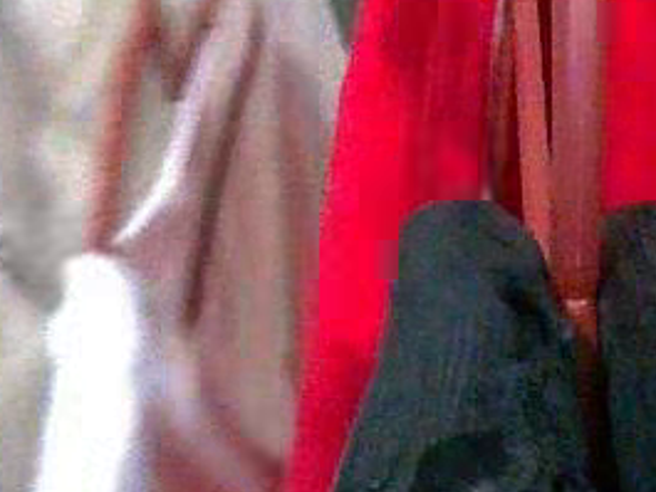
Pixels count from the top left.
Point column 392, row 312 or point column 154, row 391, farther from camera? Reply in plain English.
My answer is point column 154, row 391.
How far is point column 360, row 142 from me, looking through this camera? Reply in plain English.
Point column 360, row 142 sits about 160 millimeters away.
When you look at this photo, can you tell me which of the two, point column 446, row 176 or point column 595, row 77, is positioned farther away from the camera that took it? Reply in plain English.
Point column 446, row 176, it's more distant.
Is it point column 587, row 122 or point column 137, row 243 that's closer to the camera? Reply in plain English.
Should be point column 587, row 122.
